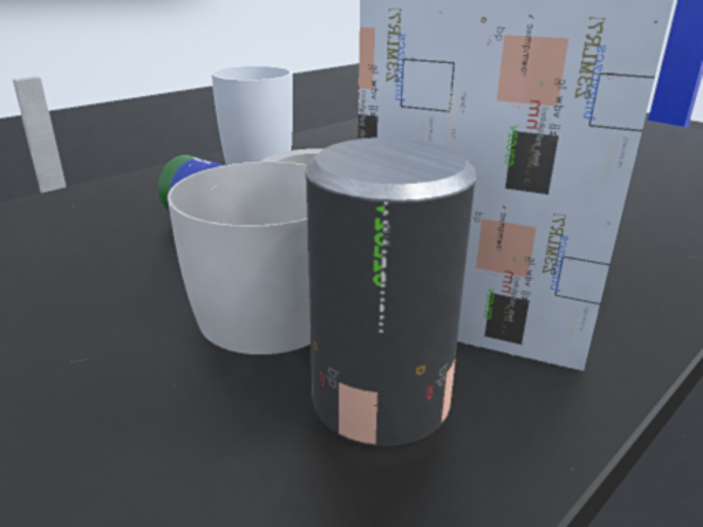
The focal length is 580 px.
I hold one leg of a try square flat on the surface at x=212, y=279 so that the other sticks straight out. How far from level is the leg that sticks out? 3 degrees.
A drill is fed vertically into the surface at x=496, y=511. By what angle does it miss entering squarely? 0 degrees.
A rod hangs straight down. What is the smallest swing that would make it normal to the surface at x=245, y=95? 89 degrees.
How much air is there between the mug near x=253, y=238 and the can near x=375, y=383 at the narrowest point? 2.0 cm.
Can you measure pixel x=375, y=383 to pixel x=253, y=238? 9.2 cm.
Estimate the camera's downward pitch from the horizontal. 28 degrees.
